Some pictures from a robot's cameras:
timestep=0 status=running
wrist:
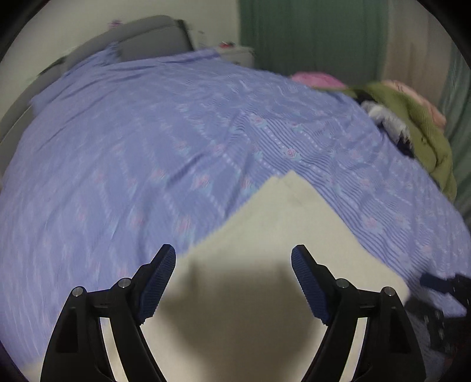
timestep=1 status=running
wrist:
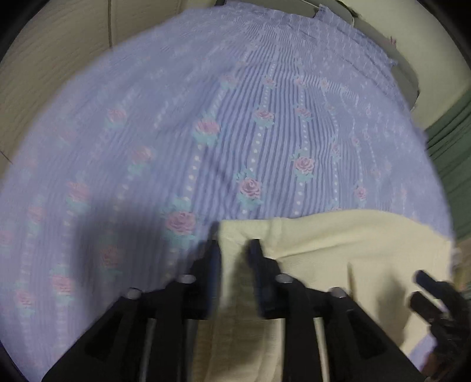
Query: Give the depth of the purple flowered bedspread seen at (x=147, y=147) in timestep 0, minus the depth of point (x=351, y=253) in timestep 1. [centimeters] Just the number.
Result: 16.2
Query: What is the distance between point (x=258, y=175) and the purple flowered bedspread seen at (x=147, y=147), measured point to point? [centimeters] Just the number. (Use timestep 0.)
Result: 20.5
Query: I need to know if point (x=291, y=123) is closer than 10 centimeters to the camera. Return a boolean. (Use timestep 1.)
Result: false
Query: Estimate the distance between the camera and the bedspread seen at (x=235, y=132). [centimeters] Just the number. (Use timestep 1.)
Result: 14.5
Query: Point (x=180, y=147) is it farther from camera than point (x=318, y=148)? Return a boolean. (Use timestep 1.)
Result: false
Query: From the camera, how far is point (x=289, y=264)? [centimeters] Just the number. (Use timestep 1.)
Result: 11.5
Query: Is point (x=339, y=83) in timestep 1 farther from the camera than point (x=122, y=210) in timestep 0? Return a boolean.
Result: true
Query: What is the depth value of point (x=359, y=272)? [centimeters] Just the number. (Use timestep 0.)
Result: 16.5
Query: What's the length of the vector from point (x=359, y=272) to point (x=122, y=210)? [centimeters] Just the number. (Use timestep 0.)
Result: 32.0
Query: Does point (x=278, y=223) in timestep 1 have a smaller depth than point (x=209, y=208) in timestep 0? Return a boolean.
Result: true
